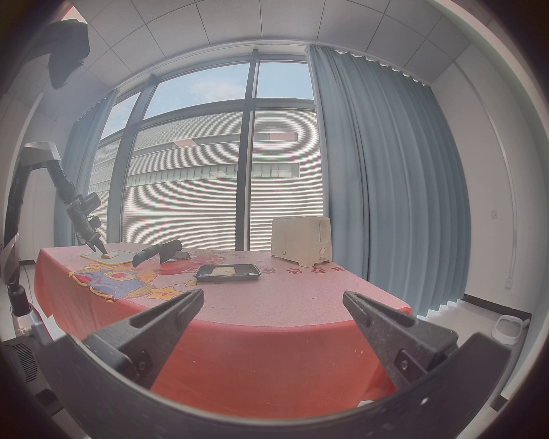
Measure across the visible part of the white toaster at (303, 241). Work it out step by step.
True span ≈ 23.5 cm
Edges: (271, 241), (331, 241)
Span in the image = 331 − 271 = 60 px
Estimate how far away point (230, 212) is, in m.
1.125
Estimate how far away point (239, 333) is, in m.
0.152
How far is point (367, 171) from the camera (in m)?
0.912
